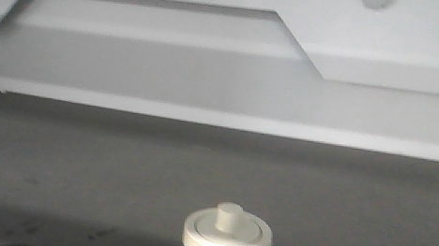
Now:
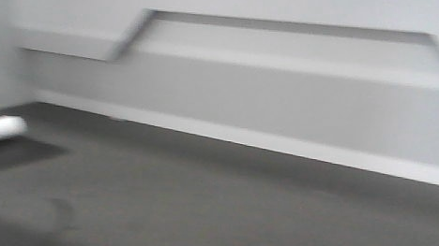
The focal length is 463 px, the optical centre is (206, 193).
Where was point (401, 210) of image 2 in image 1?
[259, 157]
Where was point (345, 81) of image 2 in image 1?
[211, 52]
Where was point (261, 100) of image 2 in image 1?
[141, 70]
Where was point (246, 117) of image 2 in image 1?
[128, 86]
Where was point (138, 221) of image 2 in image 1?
[37, 177]
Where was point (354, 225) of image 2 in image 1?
[222, 169]
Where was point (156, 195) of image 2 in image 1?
[51, 156]
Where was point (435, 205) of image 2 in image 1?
[285, 151]
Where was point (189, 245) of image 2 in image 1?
[86, 192]
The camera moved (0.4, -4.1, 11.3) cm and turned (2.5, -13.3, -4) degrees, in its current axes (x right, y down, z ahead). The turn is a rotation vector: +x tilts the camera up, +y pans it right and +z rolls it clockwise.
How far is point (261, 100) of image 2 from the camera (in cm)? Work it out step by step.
Same point in image 1: (141, 70)
Lens distortion: small
With the camera's turn undone = (141, 70) rotated by (-2.5, 13.3, 4) degrees = (257, 91)
Parallax in y = 91 − 100 = -9 px, too small to triangulate
Estimated depth ≈ 87.7 cm
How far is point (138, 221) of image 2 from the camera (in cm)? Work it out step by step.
Same point in image 1: (37, 177)
Lens distortion: small
With the camera's turn undone = (37, 177) rotated by (-2.5, 13.3, 4) degrees = (152, 190)
Parallax in y = 190 − 221 = -31 px
Pixels from centre = 190 − 193 = -3 px
Depth = (focal length × move down − pixels from centre × move ahead) ÷ parallax = (463 × (-4.1) − (-3) × 11.3) ÷ (-31) = (-1898.3 − (-33.9)) ÷ (-31) = -1864.4 ÷ (-31) = 60.1 cm
